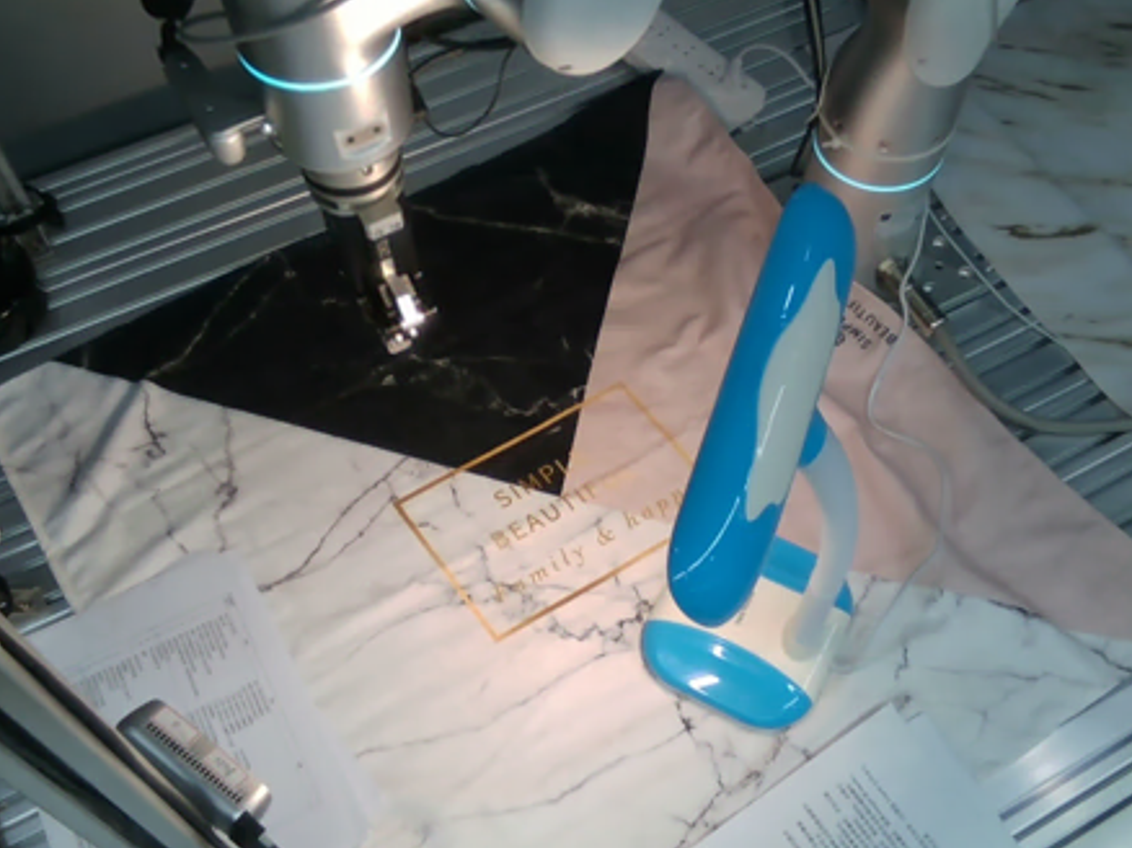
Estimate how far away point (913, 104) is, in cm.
101.6
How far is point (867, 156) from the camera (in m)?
1.077
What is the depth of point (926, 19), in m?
0.921
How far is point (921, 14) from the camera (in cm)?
91.9
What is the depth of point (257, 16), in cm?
66.8
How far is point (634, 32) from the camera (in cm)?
68.3
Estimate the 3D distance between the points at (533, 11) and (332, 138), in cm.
17.0
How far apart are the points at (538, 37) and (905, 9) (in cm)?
40.2
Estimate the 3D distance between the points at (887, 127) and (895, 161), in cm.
4.2
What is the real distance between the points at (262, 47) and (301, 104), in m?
0.048
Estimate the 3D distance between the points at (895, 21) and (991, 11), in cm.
7.5
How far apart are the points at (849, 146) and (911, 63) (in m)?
0.116
